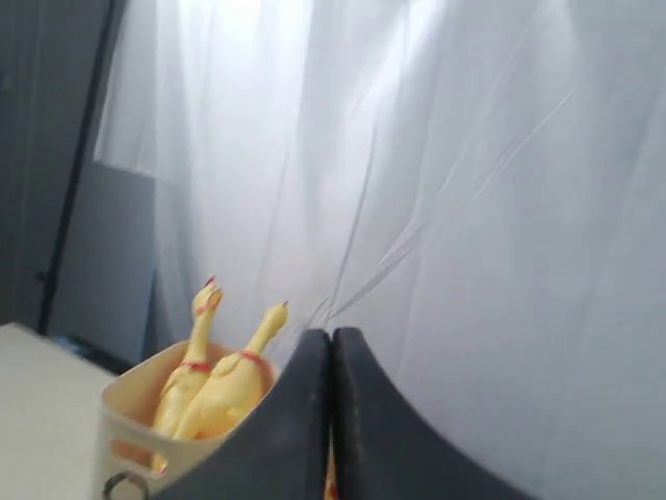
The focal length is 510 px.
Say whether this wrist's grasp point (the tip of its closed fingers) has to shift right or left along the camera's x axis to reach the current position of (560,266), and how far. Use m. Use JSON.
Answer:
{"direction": "right", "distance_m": 0.321}

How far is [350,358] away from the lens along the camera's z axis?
98 millimetres

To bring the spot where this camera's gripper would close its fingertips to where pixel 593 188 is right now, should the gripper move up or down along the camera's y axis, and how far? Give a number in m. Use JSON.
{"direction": "up", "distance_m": 0.086}

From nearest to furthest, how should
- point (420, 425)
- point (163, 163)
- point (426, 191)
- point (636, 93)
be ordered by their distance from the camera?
point (420, 425) < point (636, 93) < point (426, 191) < point (163, 163)

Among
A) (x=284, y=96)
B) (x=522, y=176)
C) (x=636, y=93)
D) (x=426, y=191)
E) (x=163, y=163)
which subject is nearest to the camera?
(x=636, y=93)

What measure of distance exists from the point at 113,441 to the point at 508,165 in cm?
62.7

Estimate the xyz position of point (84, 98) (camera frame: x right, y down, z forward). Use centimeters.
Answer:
(-55.5, -29.2, 116.5)

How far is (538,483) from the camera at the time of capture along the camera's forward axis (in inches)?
30.30

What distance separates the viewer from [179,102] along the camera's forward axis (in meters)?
1.078

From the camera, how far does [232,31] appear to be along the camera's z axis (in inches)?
38.61

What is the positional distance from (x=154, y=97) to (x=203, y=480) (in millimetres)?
1158

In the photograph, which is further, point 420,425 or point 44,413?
point 44,413

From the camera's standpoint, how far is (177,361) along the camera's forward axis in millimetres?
800

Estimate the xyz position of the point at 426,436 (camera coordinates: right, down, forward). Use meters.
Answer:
(0.013, 0.030, 0.074)

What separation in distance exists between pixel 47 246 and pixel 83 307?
221 millimetres

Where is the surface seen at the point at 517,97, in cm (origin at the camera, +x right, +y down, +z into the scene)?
(26.1, -18.3, 72.4)

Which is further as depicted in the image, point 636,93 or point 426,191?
point 426,191

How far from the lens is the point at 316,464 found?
6.7cm

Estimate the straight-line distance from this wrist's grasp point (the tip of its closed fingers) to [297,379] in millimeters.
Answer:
30

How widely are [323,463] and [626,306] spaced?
734mm

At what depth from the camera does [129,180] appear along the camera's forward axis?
1.254 m

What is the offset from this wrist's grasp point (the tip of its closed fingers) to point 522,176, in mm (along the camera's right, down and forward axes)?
(273, -105, 613)

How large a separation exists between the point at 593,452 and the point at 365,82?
64.5cm

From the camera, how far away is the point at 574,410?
0.733 metres

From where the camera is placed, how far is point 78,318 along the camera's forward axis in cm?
140.9

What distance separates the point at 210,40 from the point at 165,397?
2.193 ft

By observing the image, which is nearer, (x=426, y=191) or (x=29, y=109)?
(x=426, y=191)
